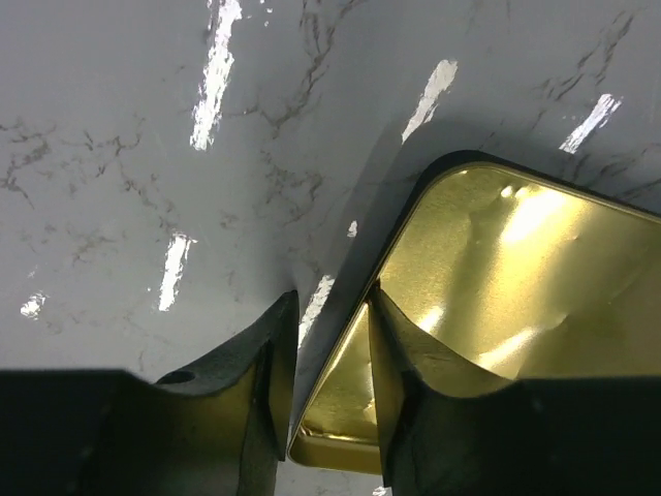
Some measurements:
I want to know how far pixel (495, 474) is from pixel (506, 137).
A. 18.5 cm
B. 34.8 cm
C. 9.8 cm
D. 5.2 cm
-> C. 9.8 cm
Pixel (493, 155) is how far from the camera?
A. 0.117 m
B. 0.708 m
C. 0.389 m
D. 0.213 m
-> A. 0.117 m
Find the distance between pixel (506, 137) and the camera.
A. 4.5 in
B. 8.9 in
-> A. 4.5 in
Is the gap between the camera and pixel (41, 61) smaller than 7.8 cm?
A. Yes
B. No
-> B. No
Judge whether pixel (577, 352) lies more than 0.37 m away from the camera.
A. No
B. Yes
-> A. No
